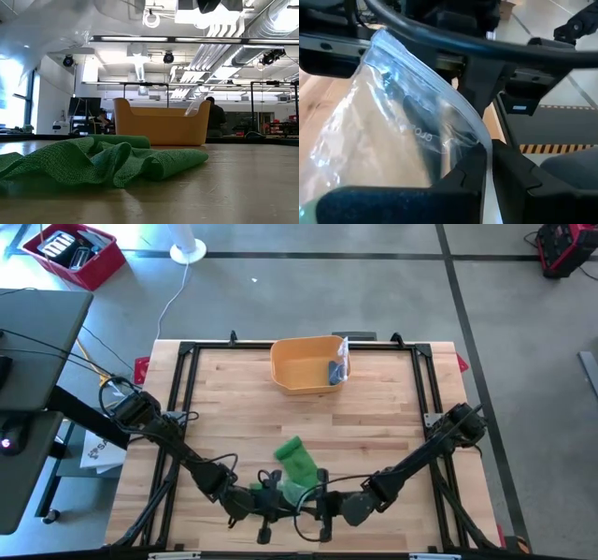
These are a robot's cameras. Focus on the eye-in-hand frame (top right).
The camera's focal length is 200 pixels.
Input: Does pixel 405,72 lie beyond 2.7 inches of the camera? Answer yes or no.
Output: Yes.
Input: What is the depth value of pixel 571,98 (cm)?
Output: 182.8 centimetres.
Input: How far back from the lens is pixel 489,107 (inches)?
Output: 16.0 inches.
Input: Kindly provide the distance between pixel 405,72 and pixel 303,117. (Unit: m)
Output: 0.309 metres.
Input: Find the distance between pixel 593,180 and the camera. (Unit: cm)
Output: 48.6 centimetres.
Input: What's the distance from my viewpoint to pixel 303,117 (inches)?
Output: 13.3 inches.
